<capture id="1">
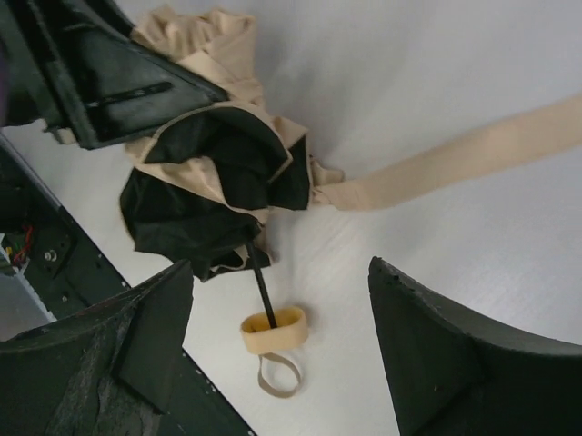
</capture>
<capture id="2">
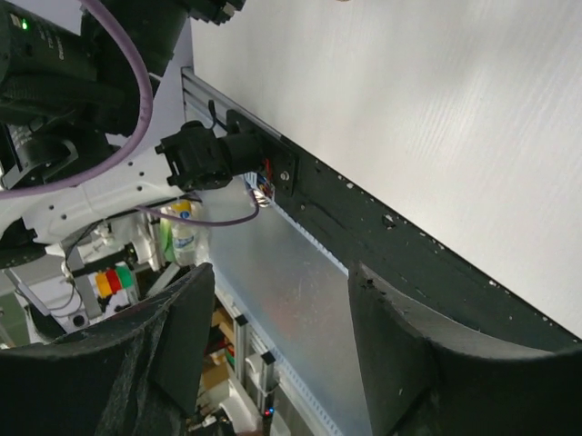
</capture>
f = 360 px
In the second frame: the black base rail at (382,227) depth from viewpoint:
40.4cm
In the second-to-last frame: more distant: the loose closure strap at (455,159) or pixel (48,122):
the loose closure strap at (455,159)
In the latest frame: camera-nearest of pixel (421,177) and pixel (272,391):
pixel (421,177)
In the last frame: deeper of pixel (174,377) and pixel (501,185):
pixel (501,185)
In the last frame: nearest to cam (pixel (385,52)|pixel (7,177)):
pixel (7,177)
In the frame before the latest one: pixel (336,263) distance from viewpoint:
29.7cm
